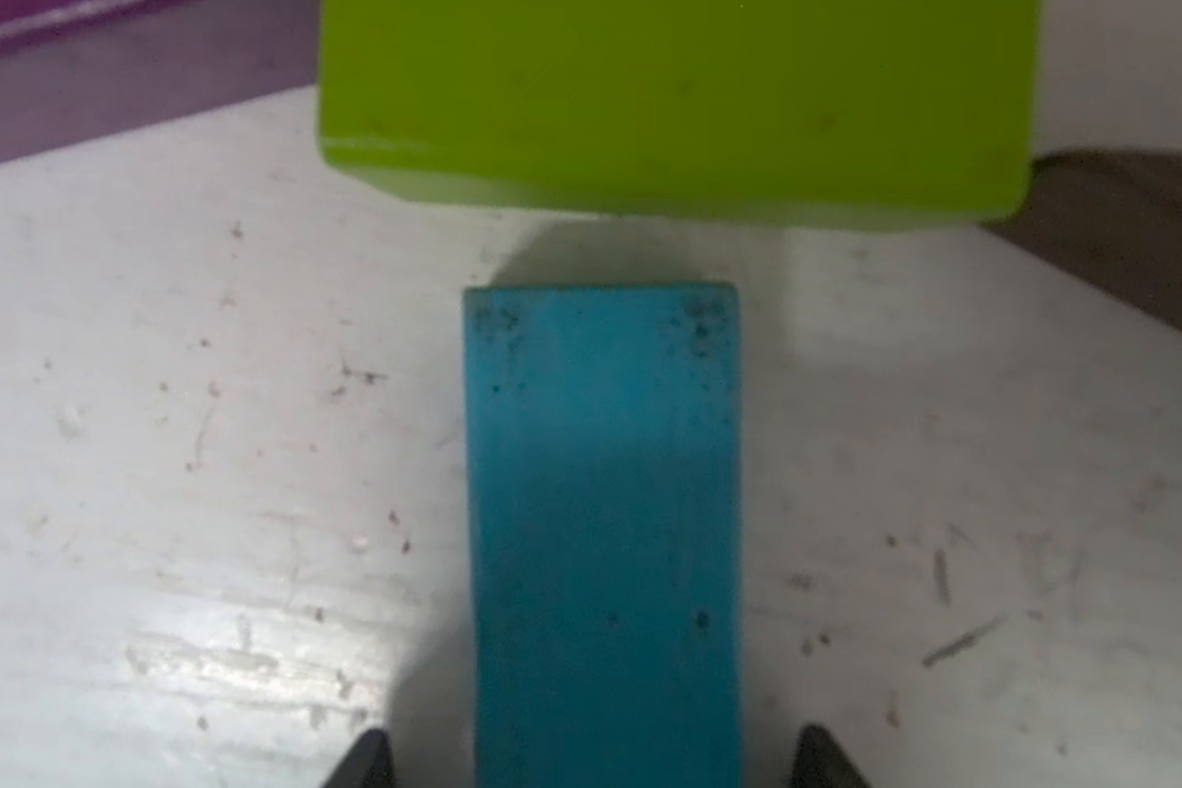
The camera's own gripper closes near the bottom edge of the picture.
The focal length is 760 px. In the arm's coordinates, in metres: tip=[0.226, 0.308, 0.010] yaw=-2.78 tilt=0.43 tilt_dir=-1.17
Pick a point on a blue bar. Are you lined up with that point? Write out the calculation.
Blue bar: at (608, 602)
Where the gripper would land: (600, 769)
Offset right in the image ≈ 0.001 m
Offset up in the image ≈ 0.024 m
Image right, in the arm's axes = (cos(yaw), sin(yaw)) = (cos(-2.78), sin(-2.78)) = (-0.935, -0.354)
Image up, in the arm's axes = (-sin(yaw), cos(yaw)) = (0.354, -0.935)
Move = offset right × image right + offset up × image up = 0.001 × (-0.935, -0.354) + 0.024 × (0.354, -0.935) = (0.008, -0.023) m
Goal = tip + move = (0.226, 0.308) + (0.008, -0.023) = (0.234, 0.285) m
Length of the move = √(0.008² + (-0.023)²) = 0.024 m
Lined up (within 0.02 m)? 0.024 ≥ 0.02, so no
